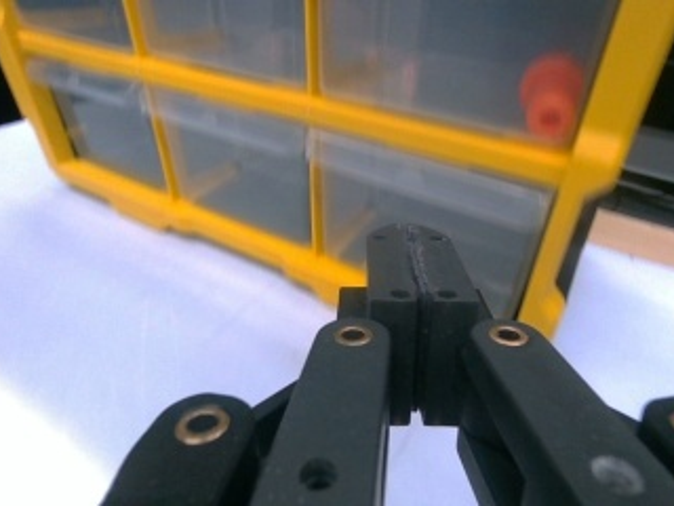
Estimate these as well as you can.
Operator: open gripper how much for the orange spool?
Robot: 2.0 cm
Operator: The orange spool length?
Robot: 3.0 cm
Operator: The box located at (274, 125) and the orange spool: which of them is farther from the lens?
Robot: The box
